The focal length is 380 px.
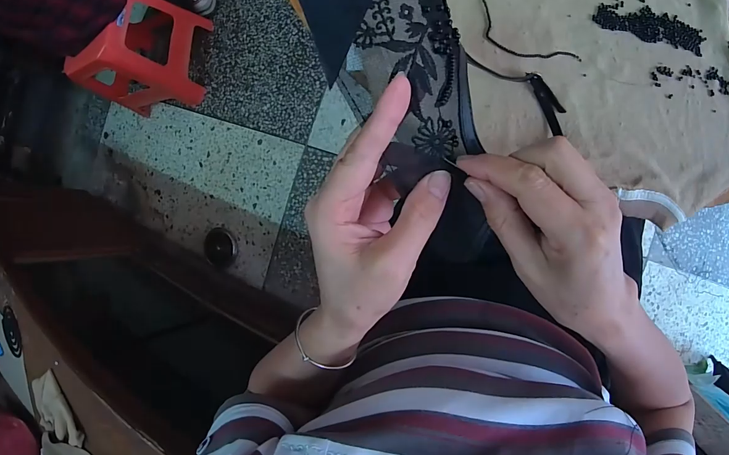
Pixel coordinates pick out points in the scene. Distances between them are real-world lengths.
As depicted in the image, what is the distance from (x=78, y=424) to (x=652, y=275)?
1.40 metres

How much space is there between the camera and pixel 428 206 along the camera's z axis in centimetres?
19.9

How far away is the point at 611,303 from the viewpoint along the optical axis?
17.9cm

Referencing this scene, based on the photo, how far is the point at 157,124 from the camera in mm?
1352

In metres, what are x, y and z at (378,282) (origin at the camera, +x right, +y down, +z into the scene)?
(0.007, 0.028, 0.195)

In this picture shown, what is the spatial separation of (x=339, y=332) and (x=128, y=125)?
64.72 inches

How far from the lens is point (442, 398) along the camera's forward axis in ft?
0.72

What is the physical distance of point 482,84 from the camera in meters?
0.33

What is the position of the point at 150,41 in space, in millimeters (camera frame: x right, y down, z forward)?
(-987, -813, 1362)

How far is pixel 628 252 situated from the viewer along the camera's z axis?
0.37m

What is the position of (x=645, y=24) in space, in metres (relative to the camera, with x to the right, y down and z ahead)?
(0.290, -0.202, 0.267)

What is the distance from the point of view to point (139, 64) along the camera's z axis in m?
1.00

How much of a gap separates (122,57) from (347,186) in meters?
1.15

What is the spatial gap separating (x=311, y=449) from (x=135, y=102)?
5.013ft

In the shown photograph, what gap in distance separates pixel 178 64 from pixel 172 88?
0.298 feet

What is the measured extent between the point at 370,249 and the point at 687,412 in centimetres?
34.2

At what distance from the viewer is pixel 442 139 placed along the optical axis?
0.20 m

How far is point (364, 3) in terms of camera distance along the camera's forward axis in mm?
168
